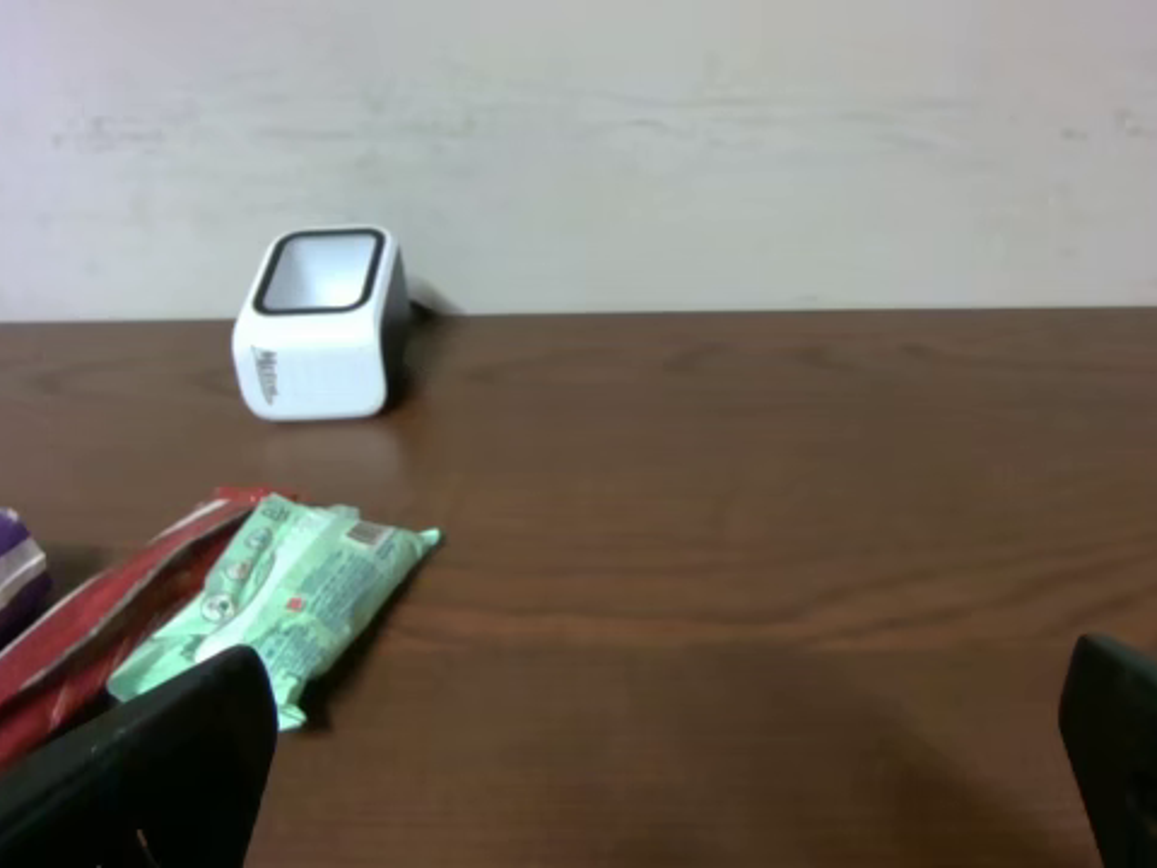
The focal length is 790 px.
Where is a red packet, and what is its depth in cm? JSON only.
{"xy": [39, 683], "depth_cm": 27.2}
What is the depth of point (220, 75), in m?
0.530
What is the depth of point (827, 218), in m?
0.569
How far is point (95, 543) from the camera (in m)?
0.384
